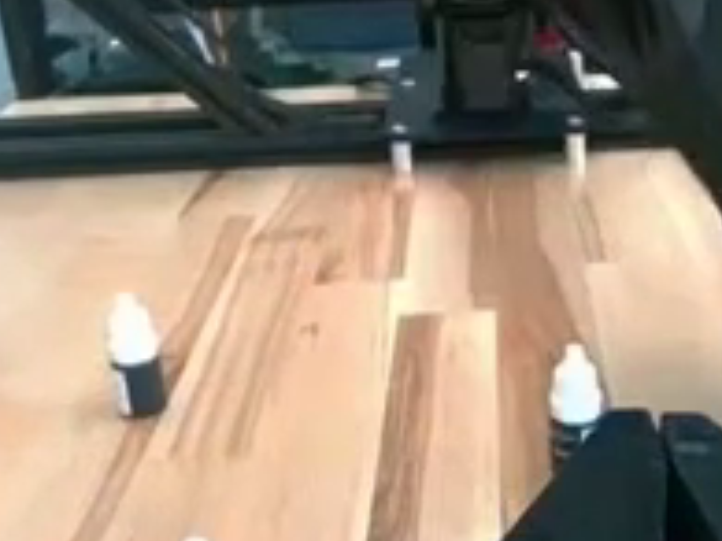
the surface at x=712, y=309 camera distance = 528 millimeters
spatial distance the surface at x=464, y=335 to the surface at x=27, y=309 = 214 millimeters
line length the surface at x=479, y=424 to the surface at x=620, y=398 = 57 millimeters
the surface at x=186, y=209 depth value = 709 millimeters
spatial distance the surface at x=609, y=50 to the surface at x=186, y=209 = 512 millimeters
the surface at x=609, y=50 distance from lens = 217 millimeters
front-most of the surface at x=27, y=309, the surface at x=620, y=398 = the surface at x=620, y=398
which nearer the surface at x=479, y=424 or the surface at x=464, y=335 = the surface at x=479, y=424
